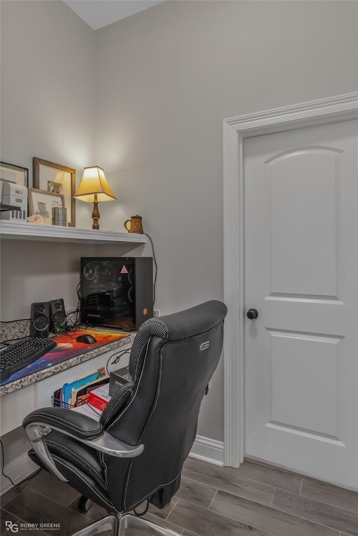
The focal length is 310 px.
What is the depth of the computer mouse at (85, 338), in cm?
179.3
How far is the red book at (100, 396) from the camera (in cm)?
150.6
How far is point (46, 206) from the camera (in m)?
1.990
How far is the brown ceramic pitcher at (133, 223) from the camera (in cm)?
218.9
